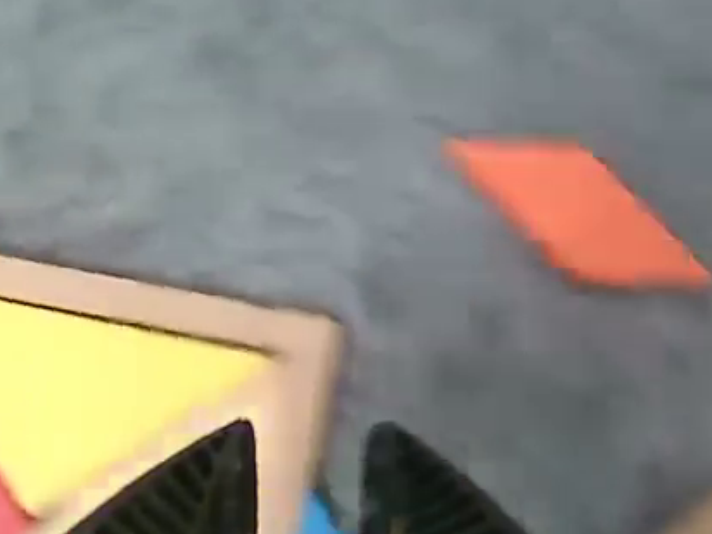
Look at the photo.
* **true distance pixel (75, 386) to the orange parallelogram near (579, 211):** 13.7 centimeters
* **measured depth of pixel (560, 419):** 21.3 centimeters
* **sensor-to-orange parallelogram near (579, 211) distance:** 21.1 centimeters
* **Euclidean pixel (382, 35)–pixel (303, 253):** 6.2 centimeters
* **distance between pixel (567, 431) and pixel (560, 419):** 0.4 centimeters
* **real distance pixel (114, 244) to pixel (267, 97):** 5.6 centimeters
* **estimated depth of pixel (114, 244):** 20.0 centimeters
